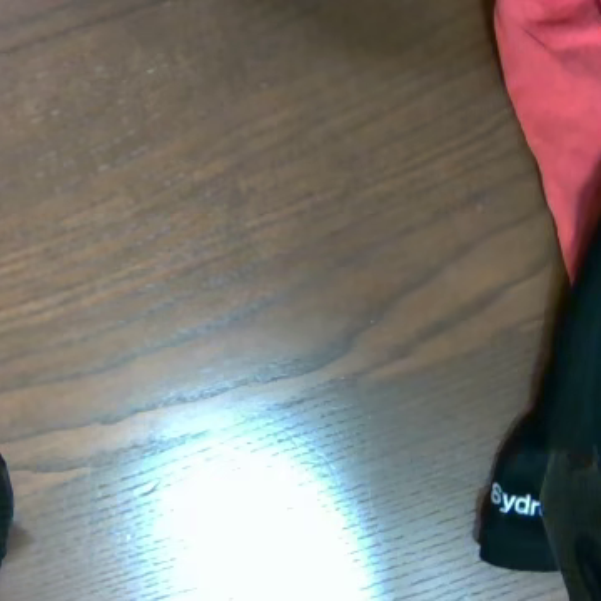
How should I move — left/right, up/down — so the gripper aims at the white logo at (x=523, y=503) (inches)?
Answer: Roughly 4.6 in to the right and 4.7 in down.
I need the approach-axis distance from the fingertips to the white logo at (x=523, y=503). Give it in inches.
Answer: Approximately 4.6 in.
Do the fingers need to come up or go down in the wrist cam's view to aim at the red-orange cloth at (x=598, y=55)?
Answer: In the picture, up.
